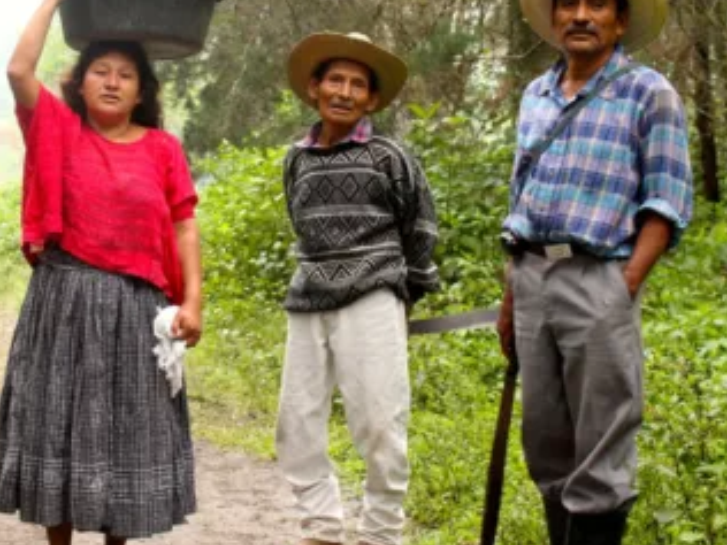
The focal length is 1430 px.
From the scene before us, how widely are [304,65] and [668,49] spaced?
23.0 feet

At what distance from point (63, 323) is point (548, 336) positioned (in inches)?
67.2

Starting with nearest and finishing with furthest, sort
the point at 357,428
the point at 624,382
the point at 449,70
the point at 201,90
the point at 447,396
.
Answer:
the point at 624,382 → the point at 357,428 → the point at 447,396 → the point at 449,70 → the point at 201,90

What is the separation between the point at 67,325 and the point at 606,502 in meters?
1.95

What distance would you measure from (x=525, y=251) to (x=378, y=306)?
0.87 metres

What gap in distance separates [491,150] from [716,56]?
5360 mm

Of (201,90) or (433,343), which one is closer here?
(433,343)

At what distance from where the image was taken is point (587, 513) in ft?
15.5

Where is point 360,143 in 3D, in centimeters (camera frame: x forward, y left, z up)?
(574, 1, 52)

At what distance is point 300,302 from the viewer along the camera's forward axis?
5.70 m

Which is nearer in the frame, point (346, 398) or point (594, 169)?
point (594, 169)

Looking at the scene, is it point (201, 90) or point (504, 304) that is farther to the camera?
point (201, 90)

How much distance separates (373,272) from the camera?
5615mm

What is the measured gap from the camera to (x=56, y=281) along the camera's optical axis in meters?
5.14

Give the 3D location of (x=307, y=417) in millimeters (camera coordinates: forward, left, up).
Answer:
(5700, 225, -574)

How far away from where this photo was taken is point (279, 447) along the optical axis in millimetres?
5770

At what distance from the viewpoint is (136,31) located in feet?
16.0

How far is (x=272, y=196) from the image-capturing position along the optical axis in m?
14.1

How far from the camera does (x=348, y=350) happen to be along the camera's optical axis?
5.62 meters

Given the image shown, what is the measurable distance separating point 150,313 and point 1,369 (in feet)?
21.8

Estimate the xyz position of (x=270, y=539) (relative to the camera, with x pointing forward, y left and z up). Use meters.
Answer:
(6.34, 0.41, -1.18)

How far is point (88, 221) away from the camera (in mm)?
5116

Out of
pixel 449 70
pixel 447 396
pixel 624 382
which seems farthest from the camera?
pixel 449 70
